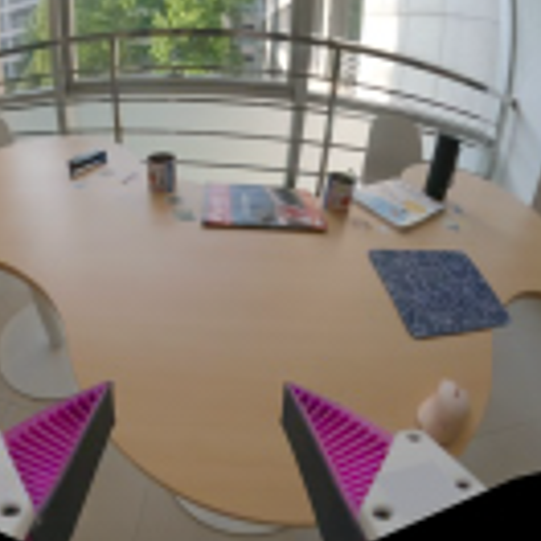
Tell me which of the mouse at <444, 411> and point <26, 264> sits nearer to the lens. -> the mouse at <444, 411>
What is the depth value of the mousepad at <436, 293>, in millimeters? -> 678 millimeters
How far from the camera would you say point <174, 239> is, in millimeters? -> 712 millimeters
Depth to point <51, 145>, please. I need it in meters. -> 1.108 meters
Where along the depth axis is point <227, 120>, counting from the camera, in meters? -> 2.064 meters
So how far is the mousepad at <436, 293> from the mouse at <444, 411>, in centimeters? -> 30.9 centimeters
